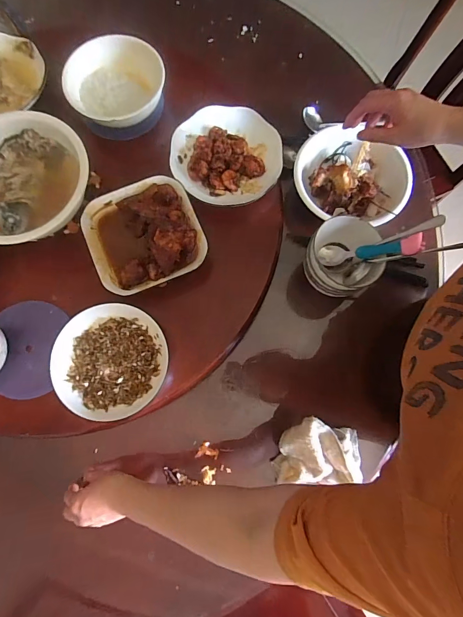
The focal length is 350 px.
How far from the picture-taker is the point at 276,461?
1.824 feet

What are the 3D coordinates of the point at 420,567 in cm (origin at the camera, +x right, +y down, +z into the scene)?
(10.9, 15.0, 20.2)

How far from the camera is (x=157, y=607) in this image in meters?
1.60

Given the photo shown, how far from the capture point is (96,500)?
1.506ft

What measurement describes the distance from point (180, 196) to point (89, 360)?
0.30 m

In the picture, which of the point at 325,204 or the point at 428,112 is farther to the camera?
the point at 325,204

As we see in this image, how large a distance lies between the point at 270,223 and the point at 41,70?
50.2 cm

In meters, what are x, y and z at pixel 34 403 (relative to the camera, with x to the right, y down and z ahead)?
(-0.307, 0.148, 0.541)

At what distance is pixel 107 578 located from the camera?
1.63 metres

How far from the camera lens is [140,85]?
2.084 feet

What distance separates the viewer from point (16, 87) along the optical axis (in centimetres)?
63.8

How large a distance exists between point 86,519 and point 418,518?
1.431ft

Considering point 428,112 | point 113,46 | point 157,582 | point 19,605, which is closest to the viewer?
point 428,112

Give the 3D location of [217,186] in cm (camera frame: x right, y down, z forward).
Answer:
(-2.4, -20.7, 58.9)

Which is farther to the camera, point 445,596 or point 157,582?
point 157,582

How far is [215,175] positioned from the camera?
0.59 m

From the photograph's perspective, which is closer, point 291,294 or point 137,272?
point 137,272

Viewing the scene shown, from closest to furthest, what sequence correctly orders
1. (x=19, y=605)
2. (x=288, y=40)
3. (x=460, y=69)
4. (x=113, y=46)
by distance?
(x=113, y=46) → (x=288, y=40) → (x=460, y=69) → (x=19, y=605)

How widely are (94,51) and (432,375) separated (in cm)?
72.7

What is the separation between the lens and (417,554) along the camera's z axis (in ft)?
0.67

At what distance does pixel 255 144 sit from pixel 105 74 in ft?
0.98

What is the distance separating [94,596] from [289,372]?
147.1cm

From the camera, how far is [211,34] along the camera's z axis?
2.451 feet
